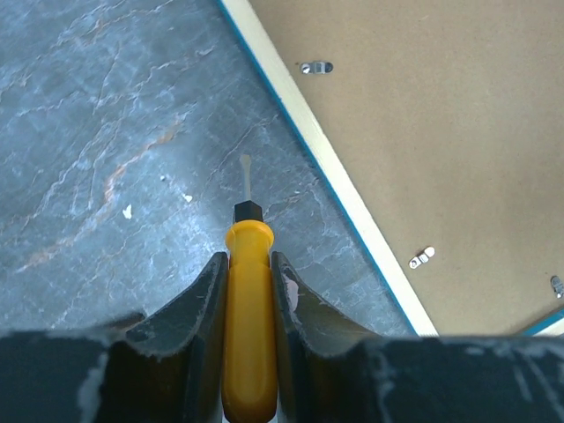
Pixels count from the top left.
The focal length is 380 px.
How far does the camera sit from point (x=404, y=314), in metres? 0.341m
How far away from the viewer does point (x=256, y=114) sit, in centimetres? 28.7cm
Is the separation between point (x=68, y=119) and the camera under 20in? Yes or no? yes
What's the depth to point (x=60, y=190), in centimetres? 27.7cm
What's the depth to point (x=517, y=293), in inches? 13.6in
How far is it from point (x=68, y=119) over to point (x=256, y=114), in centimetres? 13.8cm
